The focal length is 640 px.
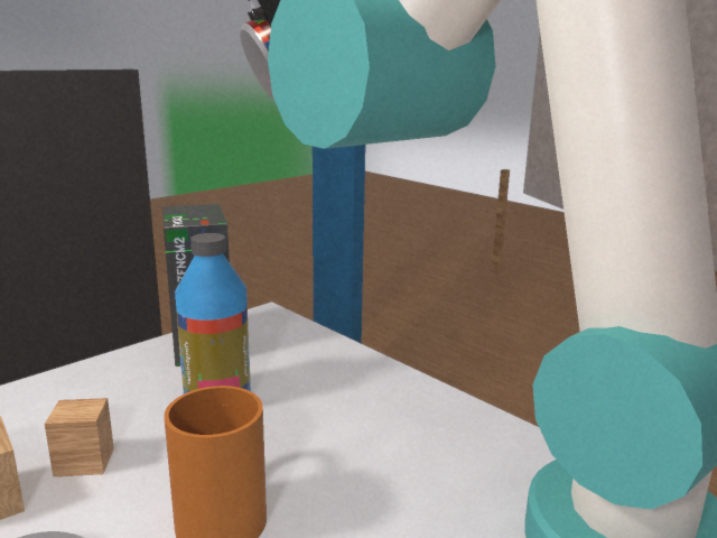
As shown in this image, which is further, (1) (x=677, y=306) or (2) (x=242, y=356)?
(2) (x=242, y=356)

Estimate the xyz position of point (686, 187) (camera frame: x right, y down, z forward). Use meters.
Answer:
(0.181, -0.045, 0.354)

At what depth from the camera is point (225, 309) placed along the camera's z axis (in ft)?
1.86

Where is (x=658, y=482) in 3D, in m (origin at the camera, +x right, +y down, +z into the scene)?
(0.166, 0.118, 0.354)

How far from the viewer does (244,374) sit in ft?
1.98

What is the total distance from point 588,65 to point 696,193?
9.4 cm

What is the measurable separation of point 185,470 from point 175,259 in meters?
0.28

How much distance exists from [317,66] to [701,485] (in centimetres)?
34.7

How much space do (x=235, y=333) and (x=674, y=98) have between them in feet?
1.30

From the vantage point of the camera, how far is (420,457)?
1.779ft

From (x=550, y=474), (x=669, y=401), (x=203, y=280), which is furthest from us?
(x=203, y=280)

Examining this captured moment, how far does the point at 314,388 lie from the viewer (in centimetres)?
64.9

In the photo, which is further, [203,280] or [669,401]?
[203,280]

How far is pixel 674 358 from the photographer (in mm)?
348

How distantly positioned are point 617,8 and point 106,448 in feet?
1.59

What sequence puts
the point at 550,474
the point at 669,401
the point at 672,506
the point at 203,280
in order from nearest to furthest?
the point at 669,401 < the point at 672,506 < the point at 550,474 < the point at 203,280

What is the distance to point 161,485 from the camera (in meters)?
0.50

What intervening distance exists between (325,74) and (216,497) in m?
0.28

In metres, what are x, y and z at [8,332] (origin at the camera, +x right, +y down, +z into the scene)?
(-0.536, 0.097, 0.981)

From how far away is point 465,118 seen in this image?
44.8 cm

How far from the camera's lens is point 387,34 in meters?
0.37

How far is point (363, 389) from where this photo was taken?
2.128 ft

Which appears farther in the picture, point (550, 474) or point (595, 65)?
point (550, 474)
